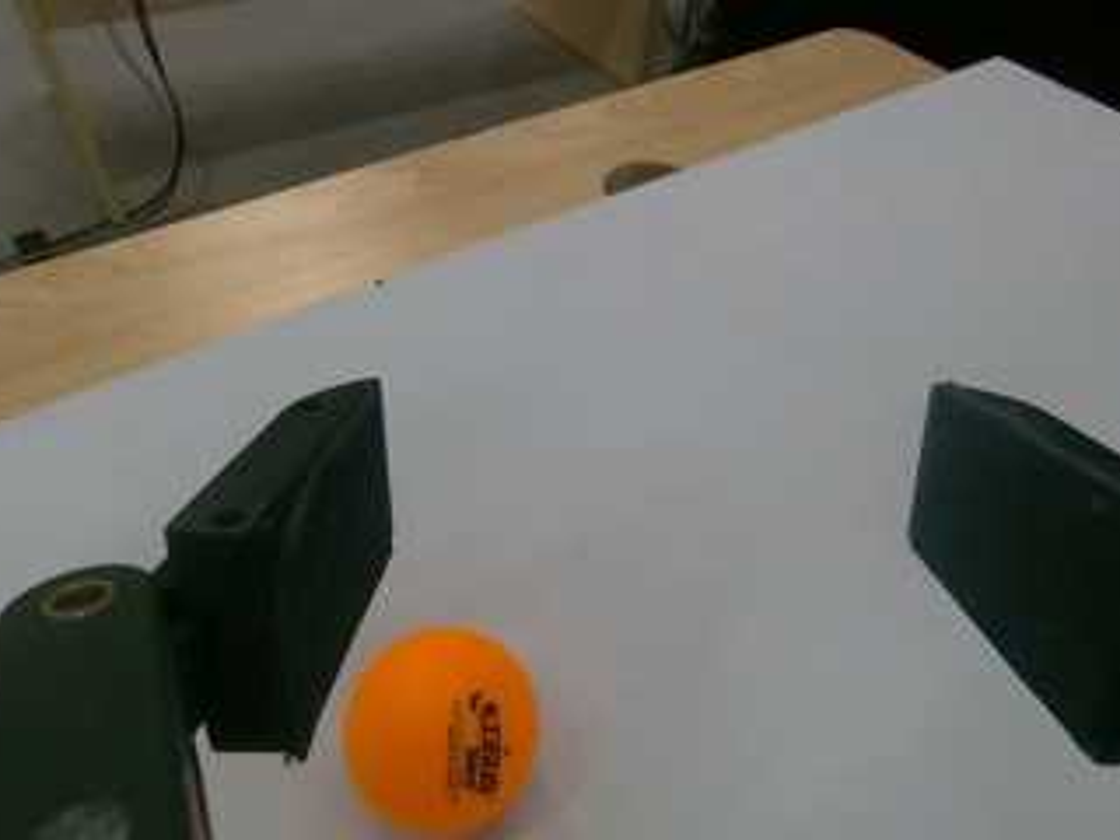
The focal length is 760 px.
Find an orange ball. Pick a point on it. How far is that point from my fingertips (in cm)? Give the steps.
Where the fingertips would meet: pixel (641, 433), depth: about 11.2 cm
Orange ball: pixel (442, 705), depth: about 14.1 cm
Forward = object depth - fingertip depth = 14.1 - 11.2 = 2.9 cm
Right of the fingertips: about -3.4 cm
Down from the fingertips: about 5.1 cm
Total distance = sqrt(forward^2 + right^2 + down^2) = sqrt(2.9^2 + (-3.4)^2 + 5.1^2) = 6.8 cm
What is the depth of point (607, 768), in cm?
17.3
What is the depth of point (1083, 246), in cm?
32.0
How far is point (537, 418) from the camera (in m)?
0.24
